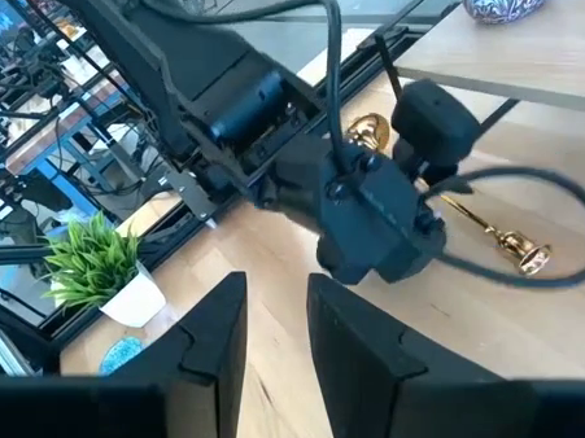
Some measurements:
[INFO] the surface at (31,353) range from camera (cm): 55.1
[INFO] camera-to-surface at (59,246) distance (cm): 46.8
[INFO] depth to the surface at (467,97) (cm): 54.0
